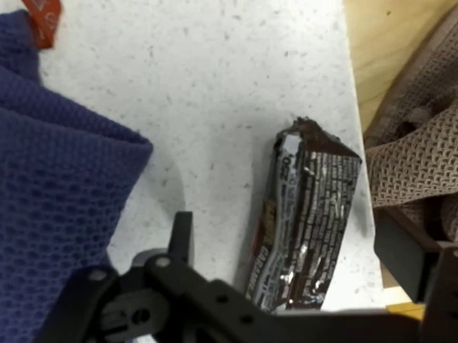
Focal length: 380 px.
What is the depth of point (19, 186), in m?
0.132
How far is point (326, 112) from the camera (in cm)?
15.9
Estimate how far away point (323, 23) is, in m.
0.151
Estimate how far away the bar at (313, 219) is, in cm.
14.5
